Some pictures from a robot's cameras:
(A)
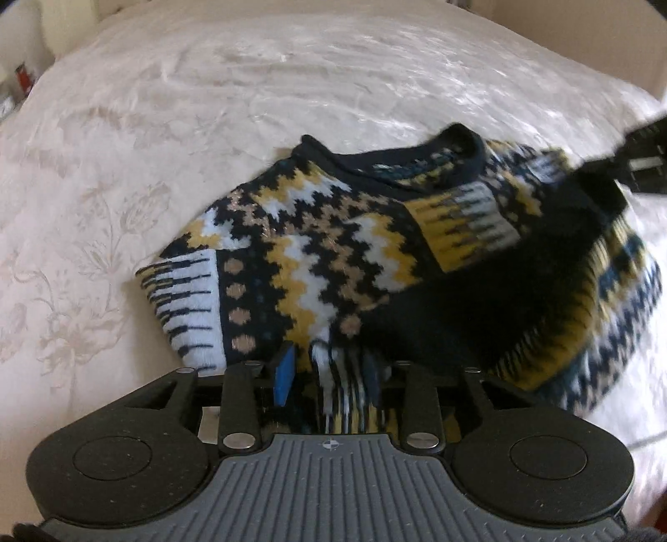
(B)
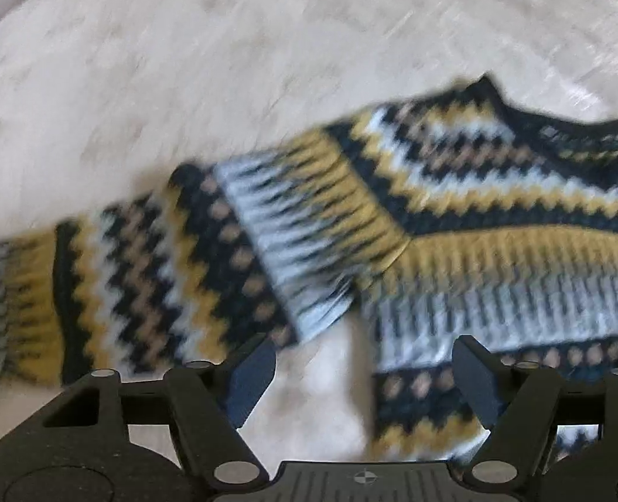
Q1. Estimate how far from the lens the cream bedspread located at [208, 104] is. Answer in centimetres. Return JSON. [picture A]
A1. {"estimate_cm": 31.6}

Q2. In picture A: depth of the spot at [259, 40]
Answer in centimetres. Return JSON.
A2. {"estimate_cm": 47.1}

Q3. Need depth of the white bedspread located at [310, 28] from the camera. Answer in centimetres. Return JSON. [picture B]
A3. {"estimate_cm": 38.9}

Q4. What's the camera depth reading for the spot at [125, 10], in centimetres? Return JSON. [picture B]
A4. {"estimate_cm": 42.2}

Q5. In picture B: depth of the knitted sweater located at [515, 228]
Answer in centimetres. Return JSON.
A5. {"estimate_cm": 27.8}

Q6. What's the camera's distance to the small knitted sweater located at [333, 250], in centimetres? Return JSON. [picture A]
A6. {"estimate_cm": 20.2}

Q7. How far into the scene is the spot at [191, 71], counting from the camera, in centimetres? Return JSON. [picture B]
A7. {"estimate_cm": 35.7}

